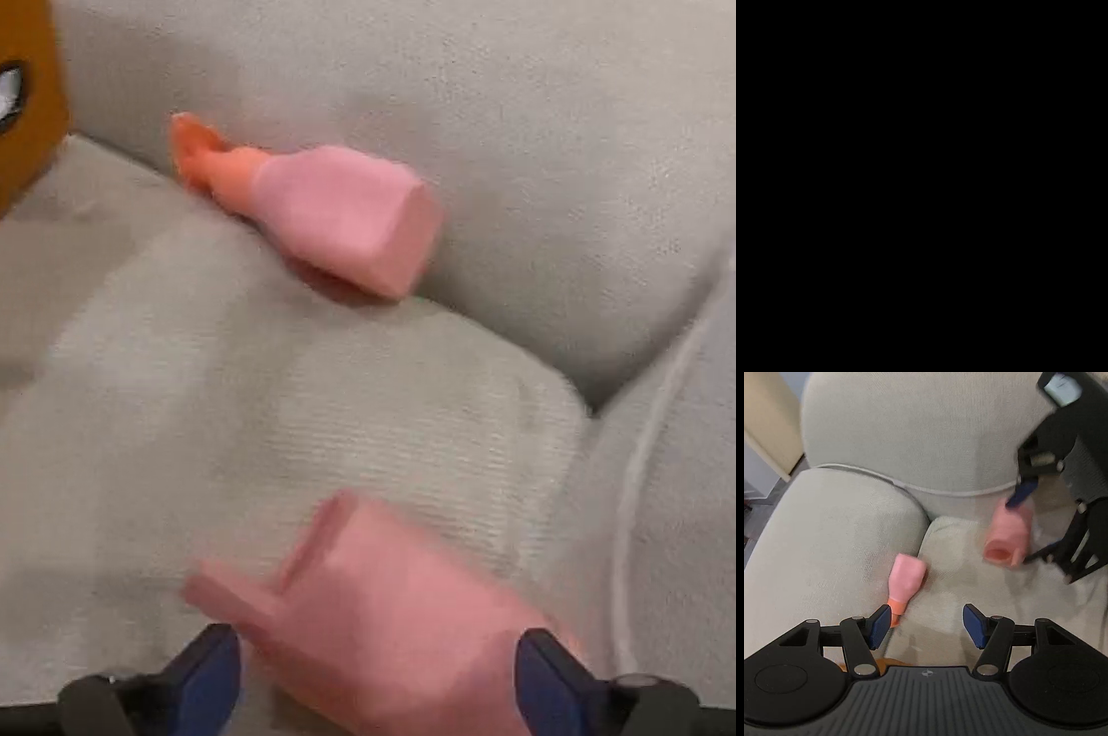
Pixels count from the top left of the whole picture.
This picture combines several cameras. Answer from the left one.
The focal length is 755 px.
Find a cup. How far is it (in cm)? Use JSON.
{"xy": [402, 643], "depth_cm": 19.4}
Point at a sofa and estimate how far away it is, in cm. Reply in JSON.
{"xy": [592, 40], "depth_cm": 28.7}
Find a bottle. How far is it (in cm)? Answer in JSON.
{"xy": [337, 217], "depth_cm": 26.2}
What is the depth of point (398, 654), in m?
0.193
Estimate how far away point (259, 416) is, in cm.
26.0
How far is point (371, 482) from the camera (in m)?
0.263
